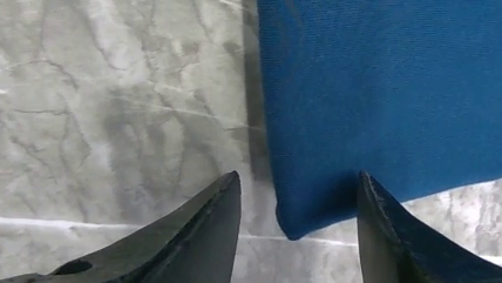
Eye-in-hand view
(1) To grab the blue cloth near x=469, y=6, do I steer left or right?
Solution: right
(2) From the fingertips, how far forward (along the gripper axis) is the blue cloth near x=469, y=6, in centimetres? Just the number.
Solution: 6
